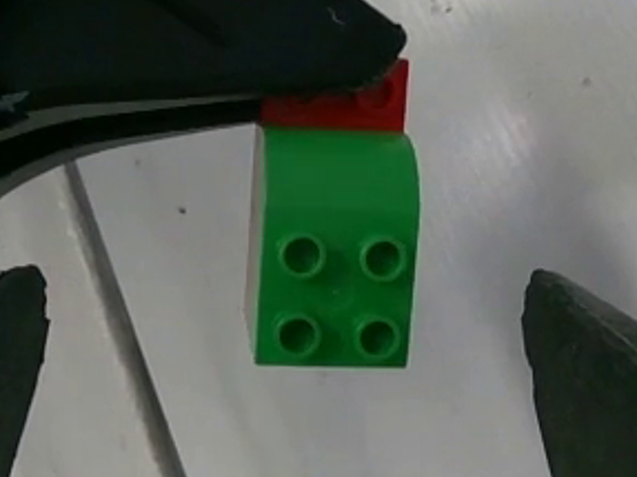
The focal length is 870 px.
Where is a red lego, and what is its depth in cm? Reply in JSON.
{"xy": [376, 107], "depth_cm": 18.7}
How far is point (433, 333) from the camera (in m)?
0.38
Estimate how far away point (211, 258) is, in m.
0.45
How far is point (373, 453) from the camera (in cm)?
39.4
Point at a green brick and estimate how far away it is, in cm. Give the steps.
Position in the image: (336, 194)
Edges: (327, 364), (340, 131)
Size in pixels = sqrt((340 - 327)^2 + (364 - 131)^2) = 233 px
Physical size ≈ 4.8 cm
Depth = focal length * physical size / size in pixels = 870 * 4.8 / 233 = 17.9 cm
